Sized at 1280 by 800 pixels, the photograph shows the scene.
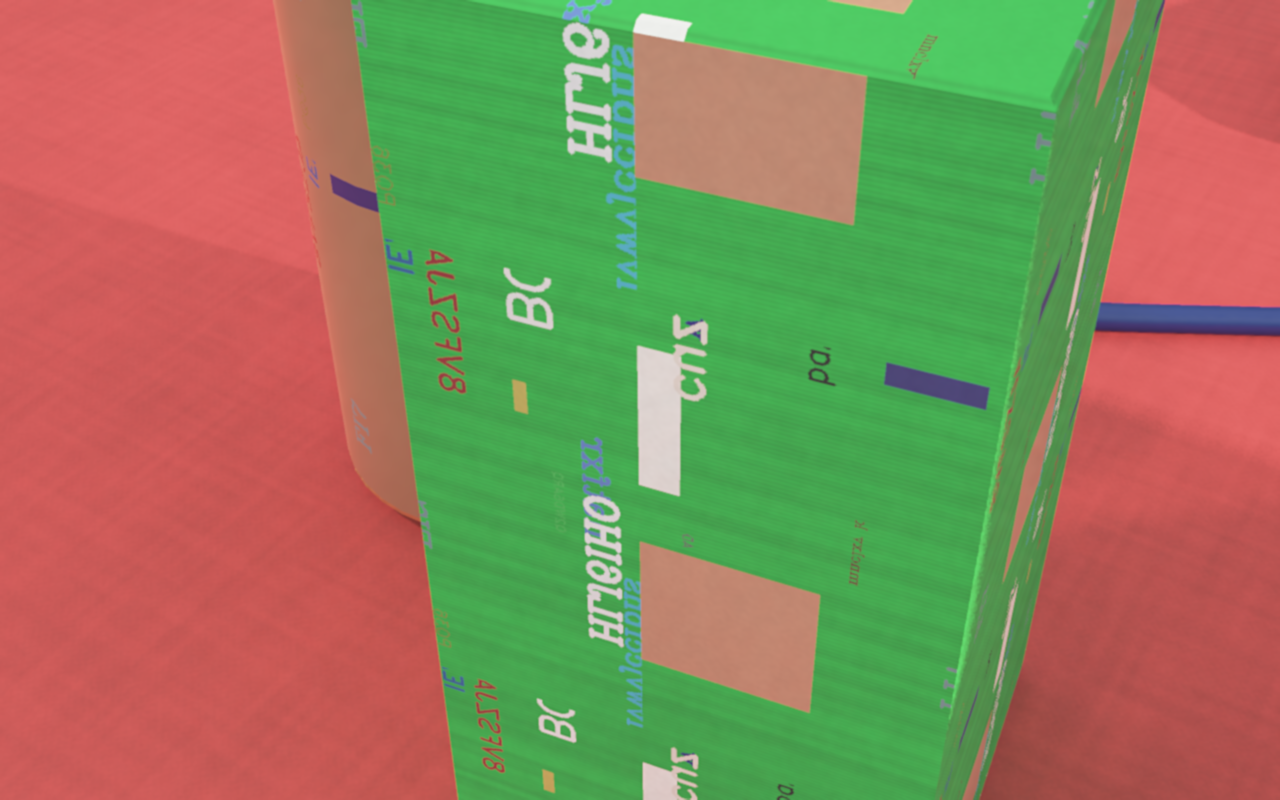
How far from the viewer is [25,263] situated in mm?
388

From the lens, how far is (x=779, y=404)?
153 millimetres

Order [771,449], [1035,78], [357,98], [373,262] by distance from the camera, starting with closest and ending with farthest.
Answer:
[1035,78]
[771,449]
[357,98]
[373,262]

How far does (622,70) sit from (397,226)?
33 millimetres

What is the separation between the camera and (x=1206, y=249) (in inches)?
15.26

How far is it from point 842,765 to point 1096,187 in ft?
0.23

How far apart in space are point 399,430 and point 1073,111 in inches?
7.26

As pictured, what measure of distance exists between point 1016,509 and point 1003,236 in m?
0.06

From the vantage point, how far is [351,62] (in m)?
0.25

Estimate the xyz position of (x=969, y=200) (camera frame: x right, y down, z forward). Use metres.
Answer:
(0.027, -0.016, 0.131)

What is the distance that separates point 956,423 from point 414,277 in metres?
0.06

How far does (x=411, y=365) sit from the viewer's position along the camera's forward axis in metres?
0.17

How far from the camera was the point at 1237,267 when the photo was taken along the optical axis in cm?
38.2

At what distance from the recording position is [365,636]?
294 millimetres

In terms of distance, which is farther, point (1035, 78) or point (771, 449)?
point (771, 449)

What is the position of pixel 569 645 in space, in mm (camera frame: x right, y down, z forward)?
(-8, 29, 189)

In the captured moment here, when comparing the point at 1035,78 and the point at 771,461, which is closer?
the point at 1035,78

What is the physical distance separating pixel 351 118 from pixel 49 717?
11.8cm

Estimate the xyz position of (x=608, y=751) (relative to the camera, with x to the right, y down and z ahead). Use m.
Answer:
(-0.004, 0.044, 0.198)

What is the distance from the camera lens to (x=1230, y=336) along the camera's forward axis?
361mm

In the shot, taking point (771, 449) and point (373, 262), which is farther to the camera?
point (373, 262)

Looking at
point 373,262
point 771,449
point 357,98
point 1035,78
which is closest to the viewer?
point 1035,78

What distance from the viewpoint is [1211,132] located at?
43.0cm
